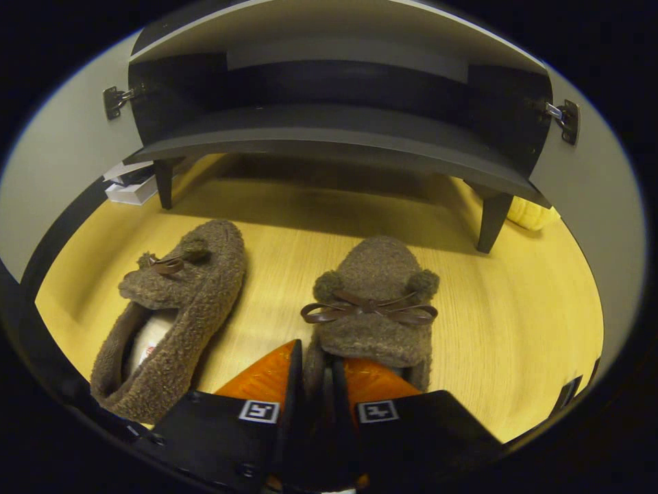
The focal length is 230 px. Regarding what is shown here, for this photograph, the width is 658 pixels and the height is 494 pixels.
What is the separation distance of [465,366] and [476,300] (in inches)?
3.18

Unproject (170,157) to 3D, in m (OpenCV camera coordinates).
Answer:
(-0.165, -0.110, 0.168)

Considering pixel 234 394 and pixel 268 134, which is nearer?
pixel 234 394

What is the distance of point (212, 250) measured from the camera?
0.149 metres

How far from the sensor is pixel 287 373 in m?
0.095

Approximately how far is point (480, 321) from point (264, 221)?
268mm

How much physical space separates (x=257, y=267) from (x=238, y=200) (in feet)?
0.432

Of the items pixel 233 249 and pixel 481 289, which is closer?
pixel 233 249

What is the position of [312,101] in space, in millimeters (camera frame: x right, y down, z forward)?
(-24, -298, 314)

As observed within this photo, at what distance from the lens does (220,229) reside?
6.67 inches

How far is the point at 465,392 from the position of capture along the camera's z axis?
120 millimetres

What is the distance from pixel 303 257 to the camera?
0.704ft

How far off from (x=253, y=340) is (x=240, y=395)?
86 mm

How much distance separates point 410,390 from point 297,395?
0.173 ft

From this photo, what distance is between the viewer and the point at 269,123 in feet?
0.646

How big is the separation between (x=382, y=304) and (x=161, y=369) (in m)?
0.138

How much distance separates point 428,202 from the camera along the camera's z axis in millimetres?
293

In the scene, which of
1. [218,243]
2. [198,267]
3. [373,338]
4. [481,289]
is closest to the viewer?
[373,338]

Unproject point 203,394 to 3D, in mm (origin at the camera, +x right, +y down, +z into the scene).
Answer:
(-48, 66, 56)

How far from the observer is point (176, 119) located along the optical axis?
0.212 m

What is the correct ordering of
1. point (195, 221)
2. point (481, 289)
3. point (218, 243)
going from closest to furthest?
point (218, 243), point (481, 289), point (195, 221)

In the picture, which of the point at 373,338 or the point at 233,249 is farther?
the point at 233,249

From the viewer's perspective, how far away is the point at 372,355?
9.6cm
